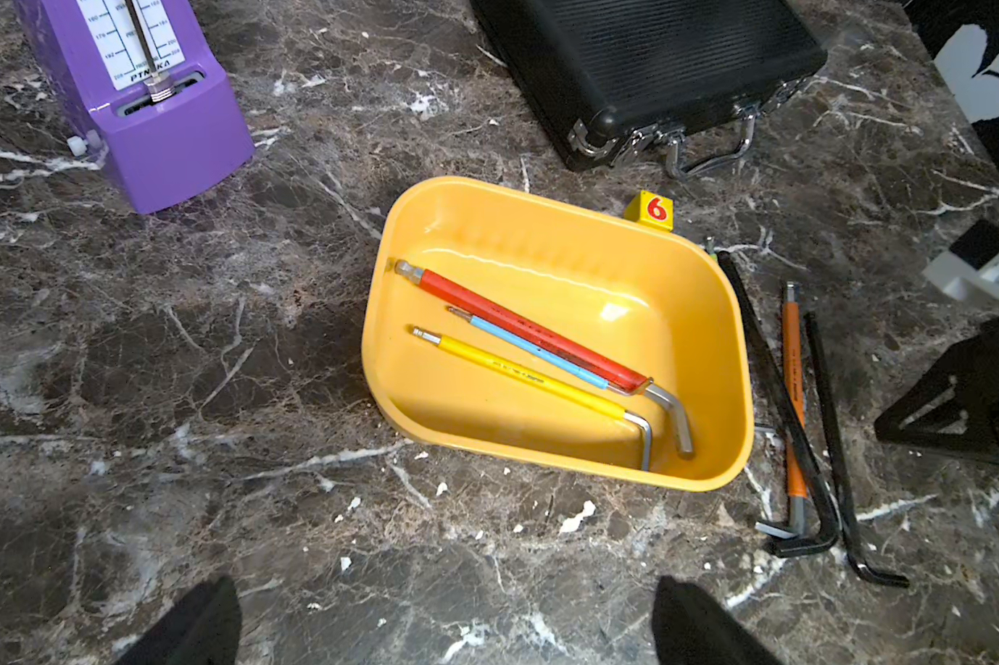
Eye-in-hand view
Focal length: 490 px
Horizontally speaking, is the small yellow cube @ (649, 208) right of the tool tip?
yes
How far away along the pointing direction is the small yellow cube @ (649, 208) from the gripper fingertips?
32.0 cm ahead.
